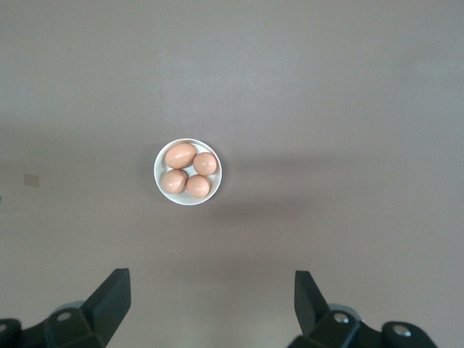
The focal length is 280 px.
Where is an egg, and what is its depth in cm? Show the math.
Pixel: (179, 156)
Edge pixels: (174, 167), (186, 142)
Size in pixels = √((186 - 174)² + (167 - 142)²) = 28 px
Physical size ≈ 4.9 cm
Depth = focal length × physical size / size in pixels = 280 × 4.9 / 28 = 49.0 cm
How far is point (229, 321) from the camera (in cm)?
59.6
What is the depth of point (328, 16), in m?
0.479
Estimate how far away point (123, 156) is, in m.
0.533
